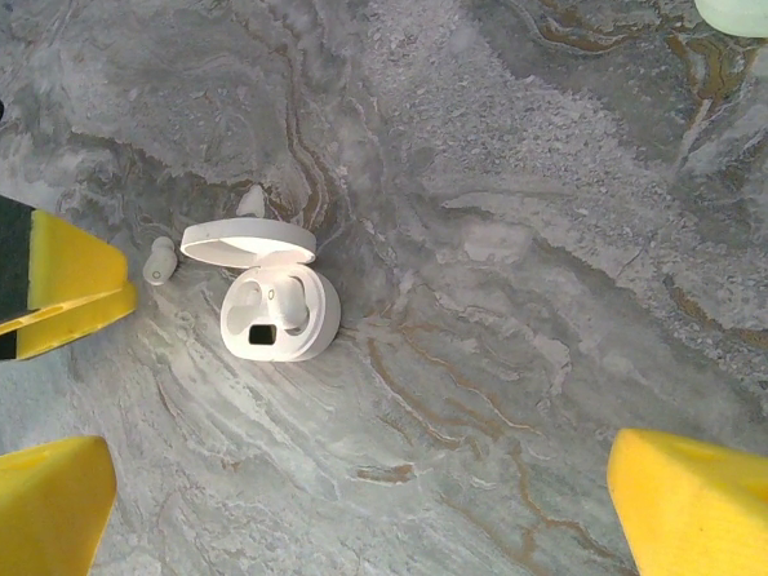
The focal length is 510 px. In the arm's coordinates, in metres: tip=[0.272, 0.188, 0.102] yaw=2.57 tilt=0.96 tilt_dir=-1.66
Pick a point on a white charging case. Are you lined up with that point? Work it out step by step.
White charging case: pixel (279, 309)
Going straight down, the gripper lands at: (513, 456)
Error right in the image ≈ -0.077 m
Error up in the image ≈ 0.056 m
Image right, in the arm's axes = (cos(yaw), sin(yaw)) = (cos(2.57), sin(2.57)) = (-0.841, 0.541)
Image up, in the arm's axes = (-sin(yaw), cos(yaw)) = (-0.541, -0.841)
Move = error right * image right + error up * image up = -0.077 * (-0.841, 0.541) + 0.056 * (-0.541, -0.841) = (0.034, -0.089) m
New position = tip + move = (0.272, 0.188) + (0.034, -0.089) = (0.306, 0.099) m
Length of the move = sqrt(0.034^2 + (-0.089)^2) = 0.095 m
Lined up (within 0.02 m)? 0.095 >= 0.02, so no
